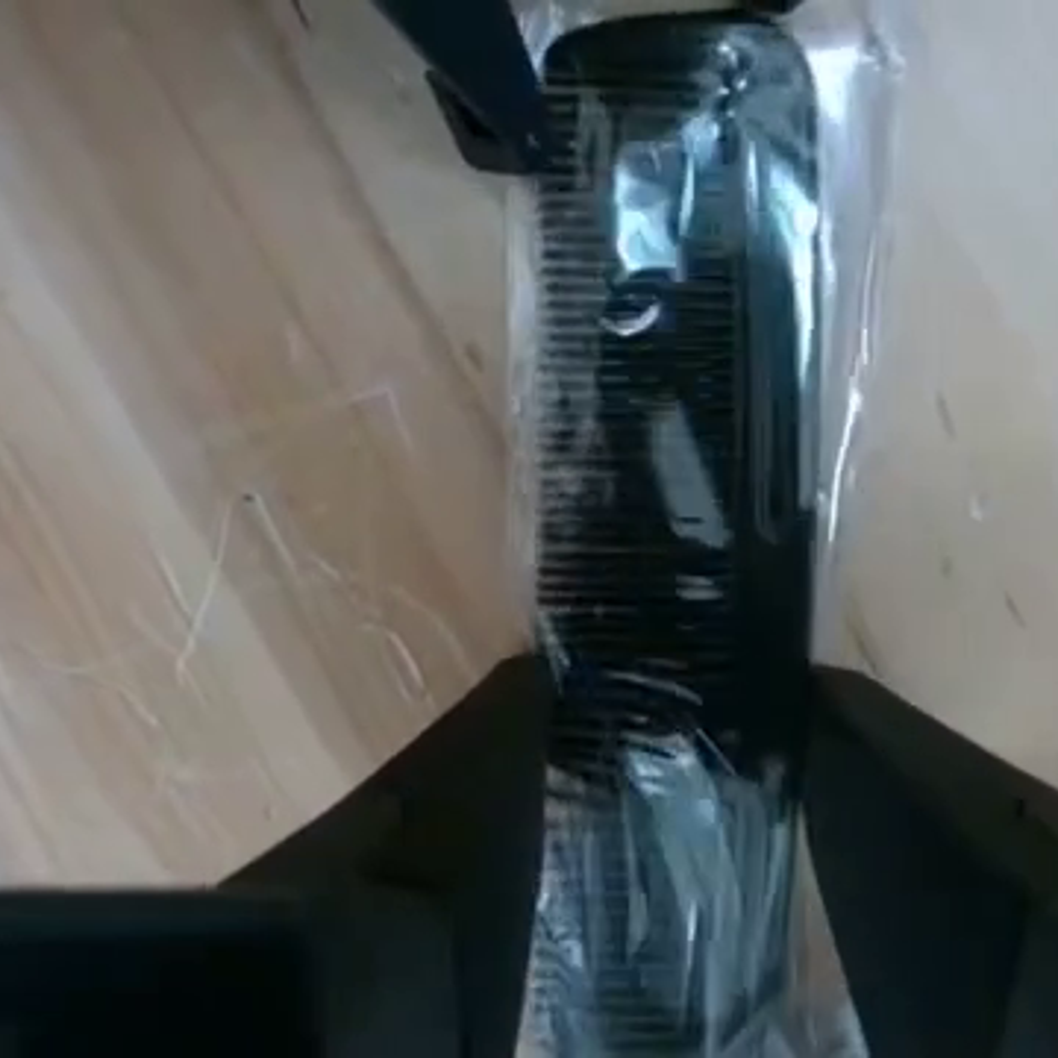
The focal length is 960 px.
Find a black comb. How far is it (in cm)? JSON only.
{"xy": [677, 192], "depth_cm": 7.7}
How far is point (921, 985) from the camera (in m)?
0.07
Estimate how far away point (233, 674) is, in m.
0.09
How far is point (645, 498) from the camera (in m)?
0.08
